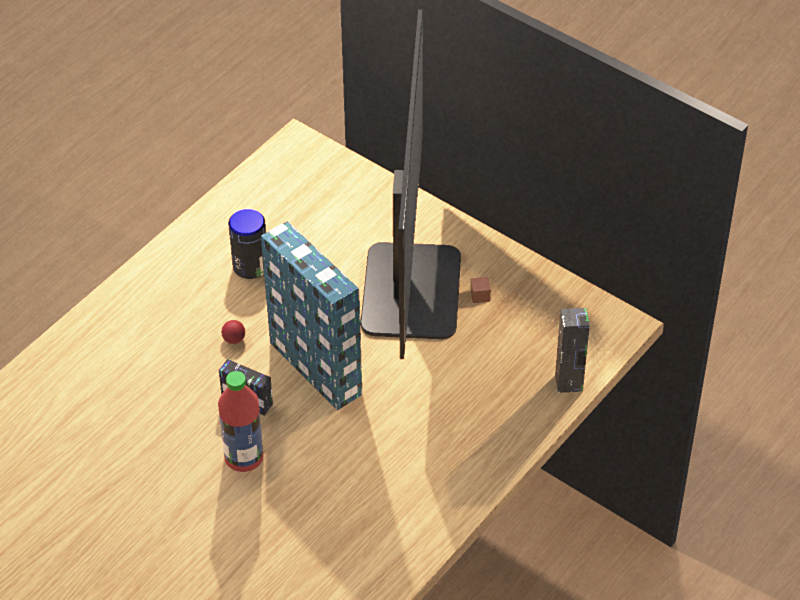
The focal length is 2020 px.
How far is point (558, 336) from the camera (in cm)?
340.7
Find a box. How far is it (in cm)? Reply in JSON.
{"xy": [313, 315], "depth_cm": 331.8}
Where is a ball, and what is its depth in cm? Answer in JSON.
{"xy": [233, 331], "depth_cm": 350.9}
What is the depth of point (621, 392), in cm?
407.8
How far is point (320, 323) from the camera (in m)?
3.311
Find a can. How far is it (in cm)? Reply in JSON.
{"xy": [247, 242], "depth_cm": 356.1}
